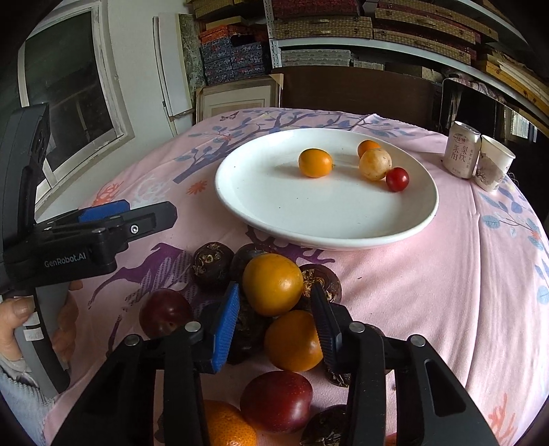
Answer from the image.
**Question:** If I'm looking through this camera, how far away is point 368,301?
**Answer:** 0.143 m

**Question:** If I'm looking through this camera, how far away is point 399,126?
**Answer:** 0.405 m

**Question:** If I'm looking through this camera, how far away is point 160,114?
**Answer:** 1.085 m

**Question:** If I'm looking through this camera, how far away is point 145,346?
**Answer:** 0.064 m

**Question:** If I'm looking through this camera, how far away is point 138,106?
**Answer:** 0.924 m

